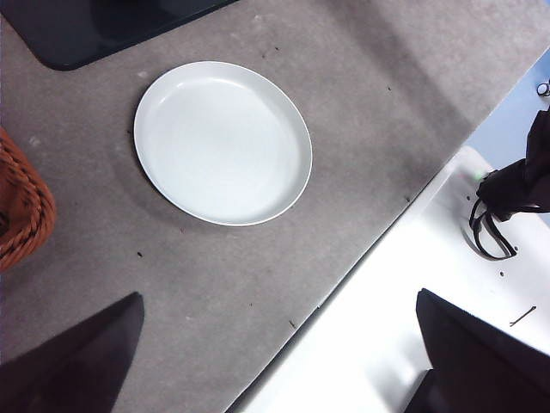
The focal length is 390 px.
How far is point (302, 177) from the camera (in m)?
0.43
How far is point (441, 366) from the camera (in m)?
0.11
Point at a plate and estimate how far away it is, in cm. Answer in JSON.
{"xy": [223, 141], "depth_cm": 41.6}
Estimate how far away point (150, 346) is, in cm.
33.3
